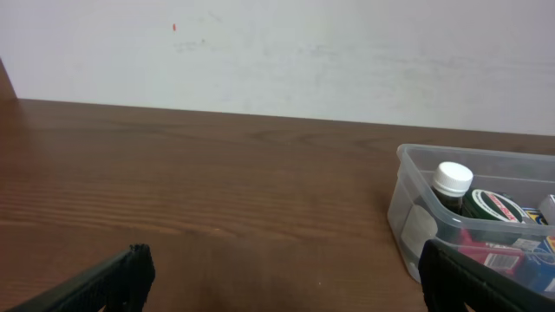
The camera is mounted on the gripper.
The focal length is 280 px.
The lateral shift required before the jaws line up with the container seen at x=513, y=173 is 28 cm right.
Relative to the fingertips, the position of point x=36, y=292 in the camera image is lower.
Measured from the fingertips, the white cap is 22 cm away.
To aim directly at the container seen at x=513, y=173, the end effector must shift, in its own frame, down.
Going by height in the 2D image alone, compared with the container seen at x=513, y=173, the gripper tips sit lower.
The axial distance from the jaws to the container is 22 cm.
